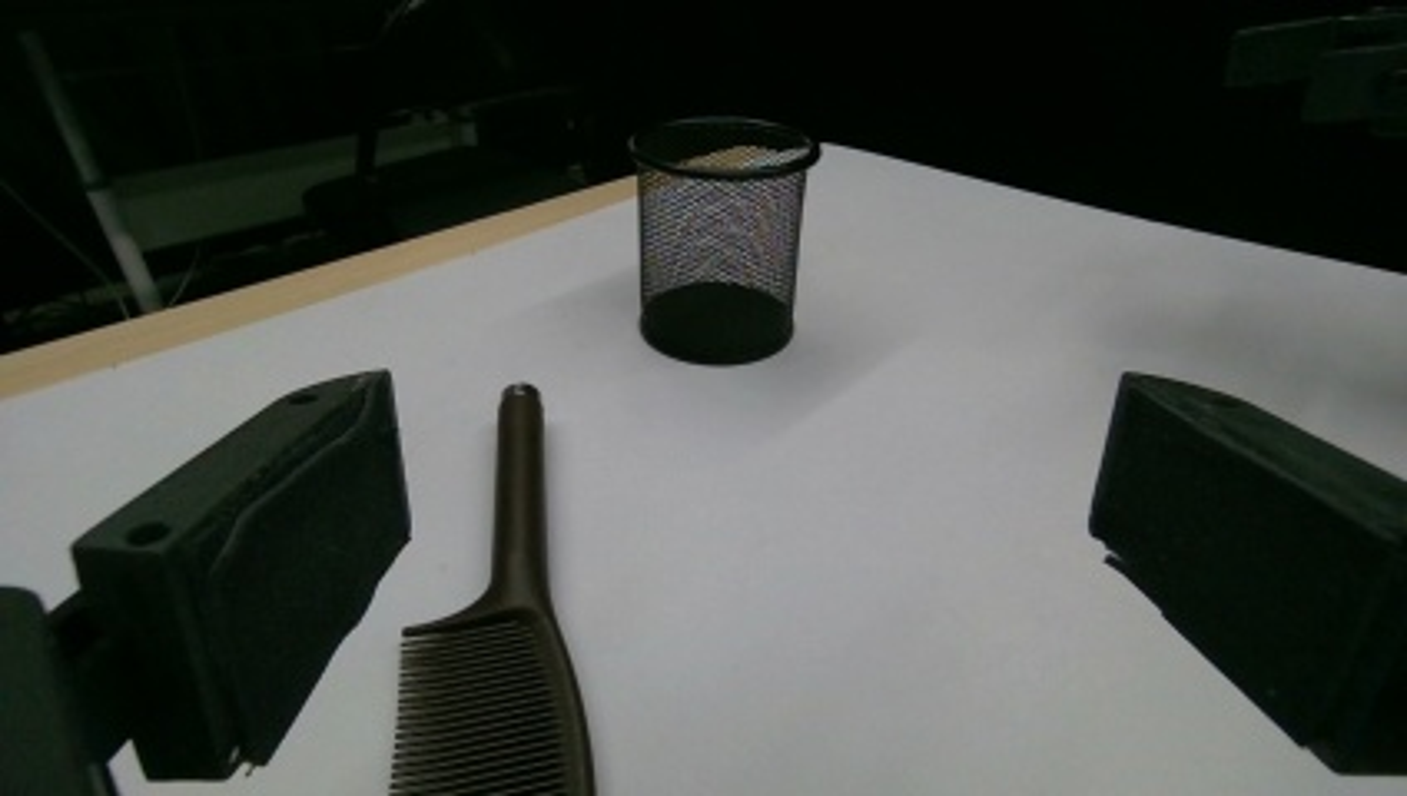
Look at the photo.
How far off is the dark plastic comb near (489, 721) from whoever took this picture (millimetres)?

~193 millimetres

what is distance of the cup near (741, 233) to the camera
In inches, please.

~12.7 inches

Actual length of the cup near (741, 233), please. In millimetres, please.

~127 millimetres

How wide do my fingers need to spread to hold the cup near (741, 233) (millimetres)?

~74 millimetres

